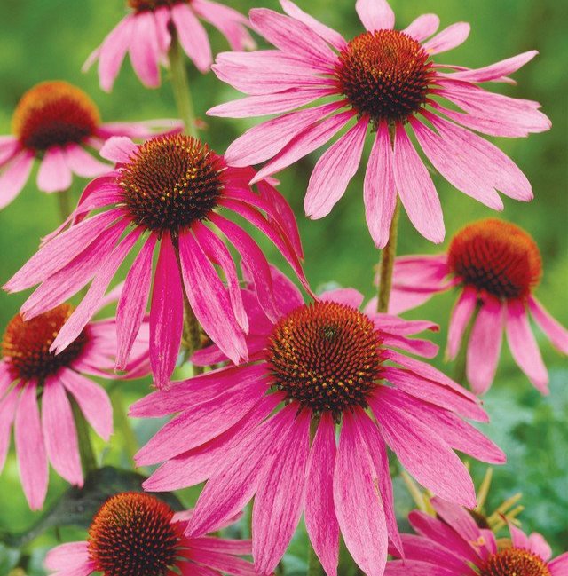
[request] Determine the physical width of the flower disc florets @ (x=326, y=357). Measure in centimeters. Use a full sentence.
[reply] To fit around the flower disc florets @ (x=326, y=357), the fingers should spread 3.4 cm.
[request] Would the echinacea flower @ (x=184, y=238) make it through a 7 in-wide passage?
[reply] yes
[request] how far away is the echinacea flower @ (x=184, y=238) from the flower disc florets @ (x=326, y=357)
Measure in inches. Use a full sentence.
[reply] Measured in 3D, the distance from the flower disc florets @ (x=326, y=357) to the echinacea flower @ (x=184, y=238) is 2.2 in.
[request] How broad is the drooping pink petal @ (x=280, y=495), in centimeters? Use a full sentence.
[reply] The real width of the drooping pink petal @ (x=280, y=495) is roughly 1.2 cm.
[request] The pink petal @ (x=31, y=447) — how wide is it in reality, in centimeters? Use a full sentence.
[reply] A gripper closing on the pink petal @ (x=31, y=447) needs an opening of about 1.0 cm.
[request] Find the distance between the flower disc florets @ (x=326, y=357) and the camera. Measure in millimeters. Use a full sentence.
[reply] The z-distance from the camera to the flower disc florets @ (x=326, y=357) is 365 mm.
